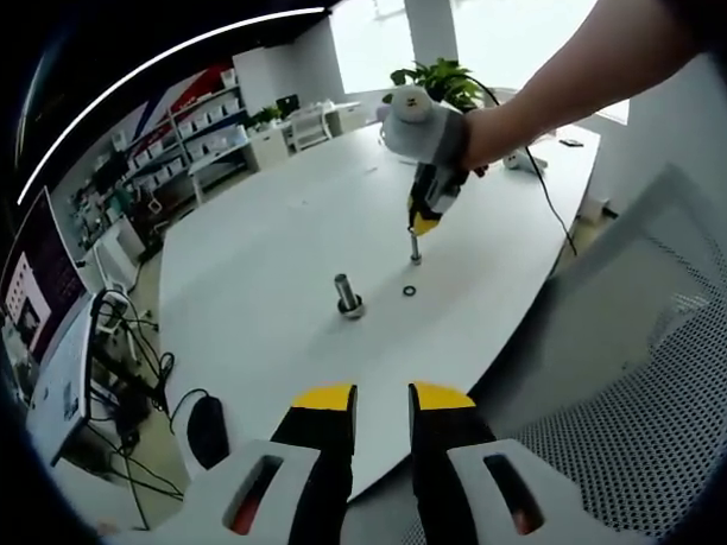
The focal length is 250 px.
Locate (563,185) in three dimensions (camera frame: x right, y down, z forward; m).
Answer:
(0.565, -0.250, 0.515)

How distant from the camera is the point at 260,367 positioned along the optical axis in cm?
32.1

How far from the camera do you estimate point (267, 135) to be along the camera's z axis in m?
2.642

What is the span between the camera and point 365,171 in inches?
29.45

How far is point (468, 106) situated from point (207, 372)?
1.270 meters

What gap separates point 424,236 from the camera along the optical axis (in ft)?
1.486

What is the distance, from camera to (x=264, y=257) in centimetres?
51.5

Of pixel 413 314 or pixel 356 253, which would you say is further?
pixel 356 253

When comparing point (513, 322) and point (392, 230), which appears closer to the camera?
point (513, 322)

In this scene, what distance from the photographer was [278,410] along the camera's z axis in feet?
0.887

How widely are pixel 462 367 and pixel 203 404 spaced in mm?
354

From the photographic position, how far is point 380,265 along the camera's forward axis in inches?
16.63

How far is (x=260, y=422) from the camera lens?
0.853 feet

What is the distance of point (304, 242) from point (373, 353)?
0.302 m

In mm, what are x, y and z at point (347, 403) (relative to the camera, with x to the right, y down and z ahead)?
(-7, 51, 89)

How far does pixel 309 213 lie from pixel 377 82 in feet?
12.989

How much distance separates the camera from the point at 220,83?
11.984ft

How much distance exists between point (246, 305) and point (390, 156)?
694mm

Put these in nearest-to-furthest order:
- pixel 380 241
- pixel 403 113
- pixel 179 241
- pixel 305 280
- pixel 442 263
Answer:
1. pixel 403 113
2. pixel 442 263
3. pixel 305 280
4. pixel 380 241
5. pixel 179 241

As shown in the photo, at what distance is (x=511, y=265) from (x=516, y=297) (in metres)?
0.068

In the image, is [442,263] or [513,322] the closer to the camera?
[513,322]

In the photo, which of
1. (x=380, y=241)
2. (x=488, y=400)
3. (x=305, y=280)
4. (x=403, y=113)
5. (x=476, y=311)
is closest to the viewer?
(x=403, y=113)

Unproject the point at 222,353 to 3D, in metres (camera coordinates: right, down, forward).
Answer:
(-0.232, 0.131, 0.351)
